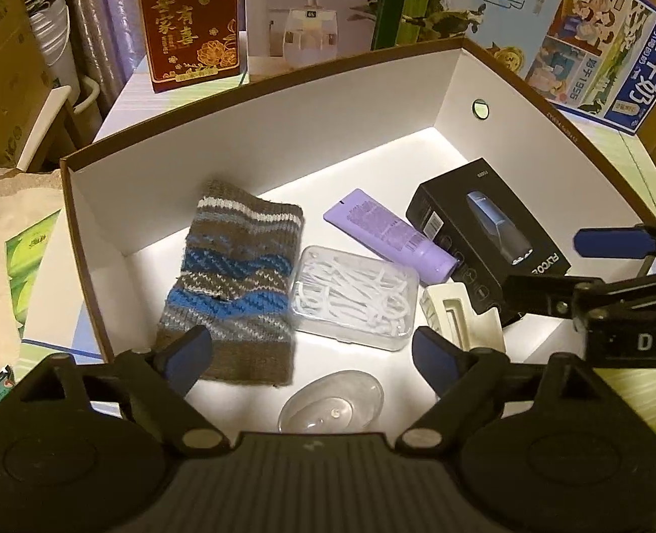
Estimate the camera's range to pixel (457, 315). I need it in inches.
9.9 inches

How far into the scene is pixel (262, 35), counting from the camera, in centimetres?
32.8 centimetres

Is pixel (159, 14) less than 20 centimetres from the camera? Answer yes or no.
No

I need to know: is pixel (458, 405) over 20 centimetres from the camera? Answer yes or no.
No

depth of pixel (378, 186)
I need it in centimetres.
33.2 centimetres

